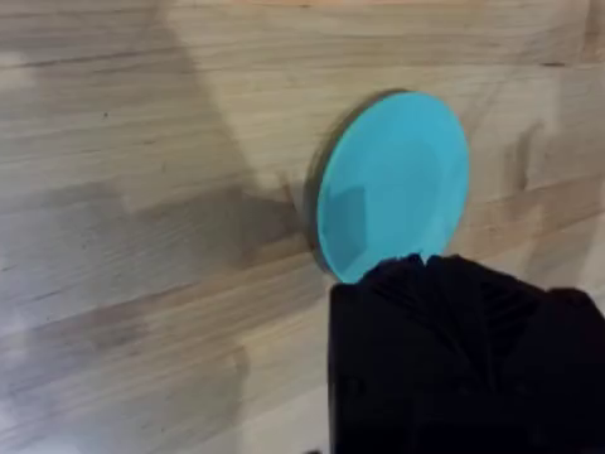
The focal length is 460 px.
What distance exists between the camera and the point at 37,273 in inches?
6.82

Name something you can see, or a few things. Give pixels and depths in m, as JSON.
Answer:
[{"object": "teal plate", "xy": [392, 183], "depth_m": 0.256}]

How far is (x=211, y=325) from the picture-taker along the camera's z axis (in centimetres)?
22.2

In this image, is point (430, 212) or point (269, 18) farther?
point (430, 212)

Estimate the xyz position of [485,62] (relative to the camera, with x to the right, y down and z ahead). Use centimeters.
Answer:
(11.2, -10.0, 27.6)

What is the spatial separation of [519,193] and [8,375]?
1.080ft

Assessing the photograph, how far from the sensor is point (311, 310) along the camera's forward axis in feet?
0.84

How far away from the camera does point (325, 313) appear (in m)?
0.26

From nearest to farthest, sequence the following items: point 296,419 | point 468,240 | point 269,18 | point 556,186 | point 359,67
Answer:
point 269,18, point 359,67, point 296,419, point 468,240, point 556,186

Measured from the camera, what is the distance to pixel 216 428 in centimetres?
24.2

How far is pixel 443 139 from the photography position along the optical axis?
0.27 metres

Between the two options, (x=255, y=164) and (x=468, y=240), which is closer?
(x=255, y=164)

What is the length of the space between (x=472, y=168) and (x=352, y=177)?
106 millimetres

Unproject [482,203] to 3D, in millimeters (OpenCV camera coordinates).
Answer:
(125, -16, 316)

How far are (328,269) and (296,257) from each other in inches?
0.94

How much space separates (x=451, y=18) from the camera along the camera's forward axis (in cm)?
25.1

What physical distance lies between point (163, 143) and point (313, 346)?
0.14 m

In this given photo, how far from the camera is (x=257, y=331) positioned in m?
0.24
